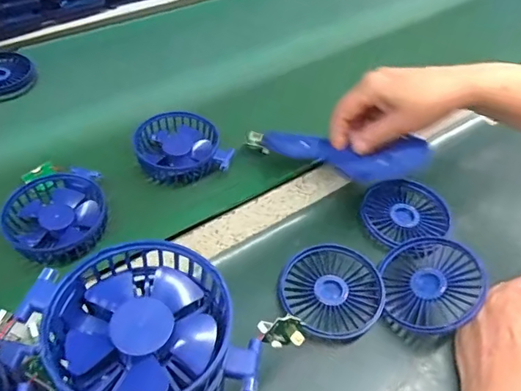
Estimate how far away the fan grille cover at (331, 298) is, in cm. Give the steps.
Edges: (277, 292), (385, 292)
True span ≈ 9.6 cm
Span in pixels = 385 − 277 = 108 px
Focal length ≈ 450 px
Distance from the camera = focal length × true span ÷ span in pixels = 450 × 9.6 ÷ 108 = 40.0 cm
